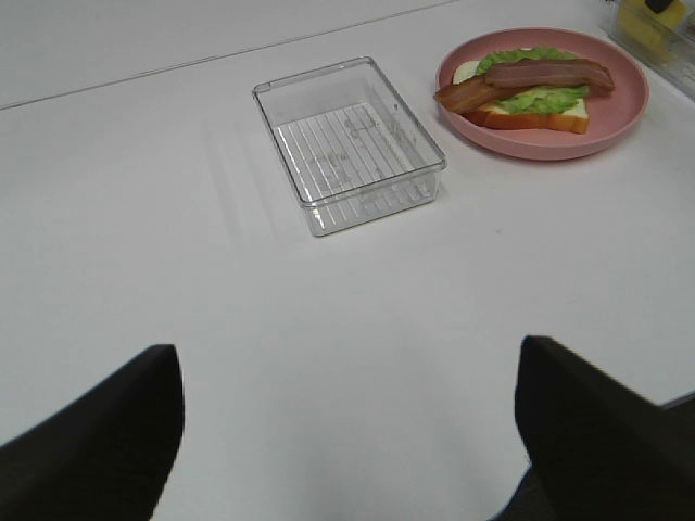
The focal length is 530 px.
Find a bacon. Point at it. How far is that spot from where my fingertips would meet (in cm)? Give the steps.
Where the fingertips would meet: at (345, 377), depth ≈ 12.1 cm
Bacon: at (525, 73), depth ≈ 54.0 cm
Ahead = object depth - fingertip depth = 54.0 - 12.1 = 41.9 cm
Right of the fingertips ≈ 18.0 cm
Down from the fingertips ≈ -19.5 cm
Distance = √(ahead² + right² + down²) = √(41.9² + 18.0² + (-19.5)²) = 49.6 cm
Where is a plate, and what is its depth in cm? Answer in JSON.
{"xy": [614, 113], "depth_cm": 54.7}
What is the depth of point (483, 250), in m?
0.45
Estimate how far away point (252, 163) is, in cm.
54.8
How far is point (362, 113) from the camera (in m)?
0.59
